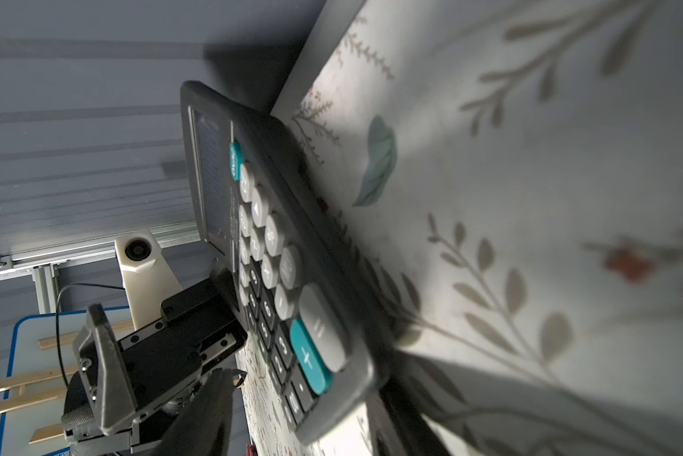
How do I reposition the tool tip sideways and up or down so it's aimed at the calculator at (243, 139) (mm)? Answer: 21 to the left; 68 up
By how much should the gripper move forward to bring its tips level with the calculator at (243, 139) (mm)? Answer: 36
